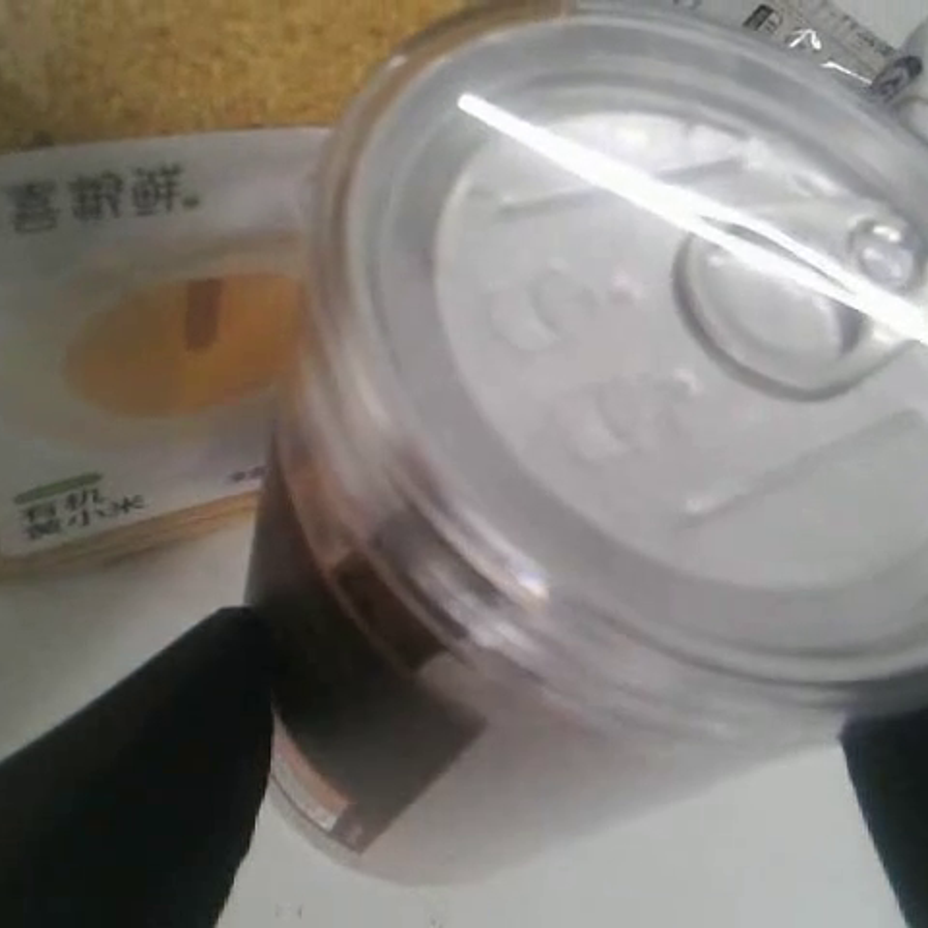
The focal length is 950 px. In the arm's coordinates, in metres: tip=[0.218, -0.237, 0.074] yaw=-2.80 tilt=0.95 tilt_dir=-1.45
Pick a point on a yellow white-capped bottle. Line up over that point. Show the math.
Yellow white-capped bottle: pixel (107, 387)
Spot straight below the gripper: (444, 781)
Error right in the picture: about -0.062 m
Error up in the picture: about 0.038 m
Picture right, in the arm's axes = (cos(yaw), sin(yaw)) = (cos(-2.80), sin(-2.80)) = (-0.942, -0.335)
Picture up, in the arm's axes = (-sin(yaw), cos(yaw)) = (0.335, -0.942)
Move = error right * picture right + error up * picture up = -0.062 * (-0.942, -0.335) + 0.038 * (0.335, -0.942) = (0.071, -0.015) m
Target = tip + move = (0.218, -0.237) + (0.071, -0.015) = (0.289, -0.252) m
Distance to move = sqrt(0.071^2 + (-0.015)^2) = 0.073 m
Already lined up (within 0.02 m)? 0.073 >= 0.02, so no
